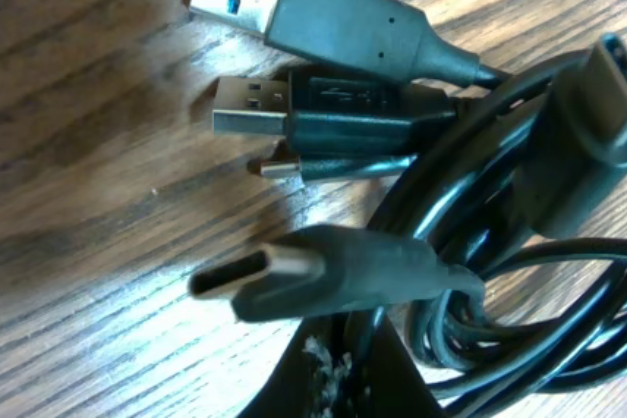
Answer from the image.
In which lateral direction, left or right, does the black plug located at (586, 140) sit relative to the gripper?
right
In the wrist camera's image, what's the vertical gap between the black plug located at (586, 140) and the gripper's pointing direction?
Move 4.3 cm up.
What's the depth of the black plug located at (586, 140) in this frame?
It's roughly 7.0 cm from the lens.
